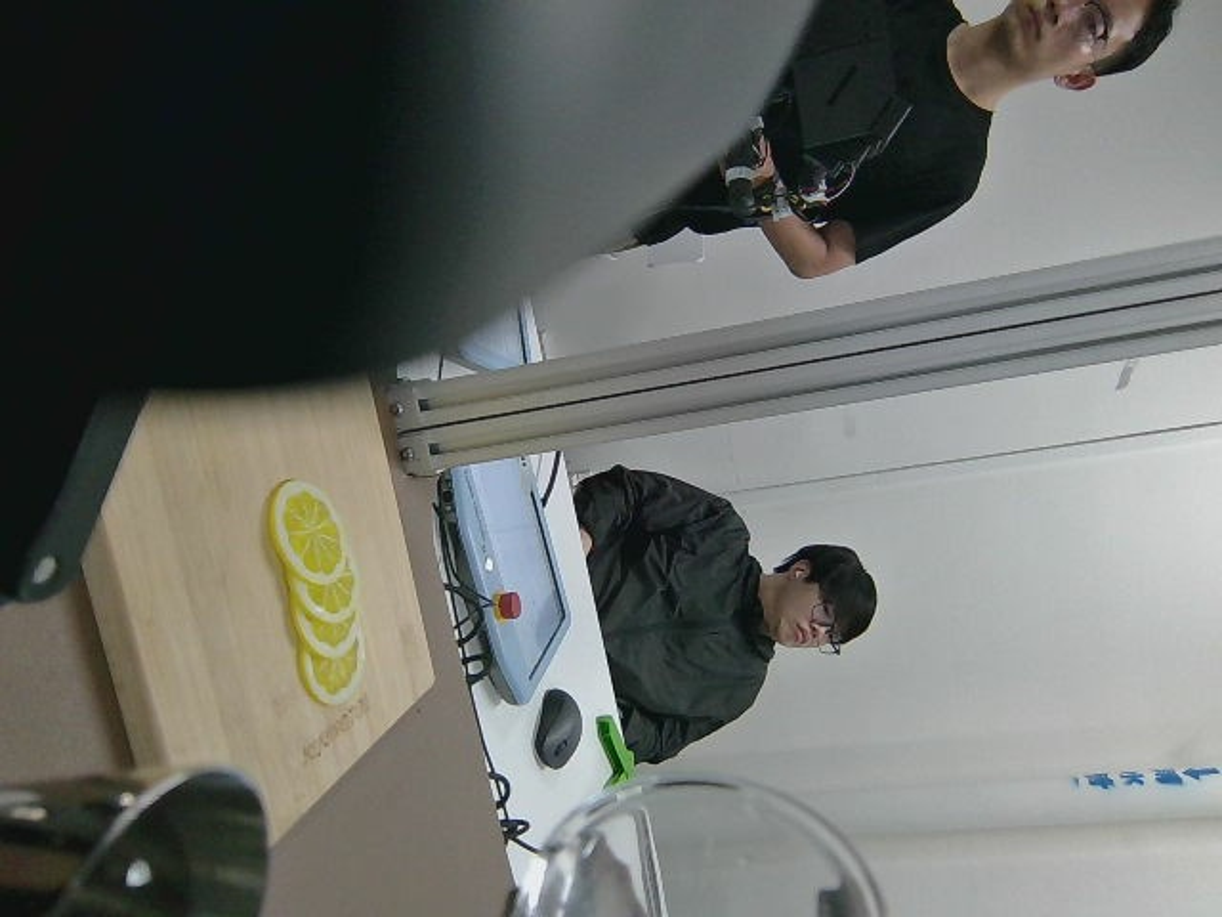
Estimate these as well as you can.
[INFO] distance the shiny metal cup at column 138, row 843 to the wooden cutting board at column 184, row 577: 24.7 centimetres
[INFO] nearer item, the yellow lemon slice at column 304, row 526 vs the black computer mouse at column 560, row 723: The yellow lemon slice
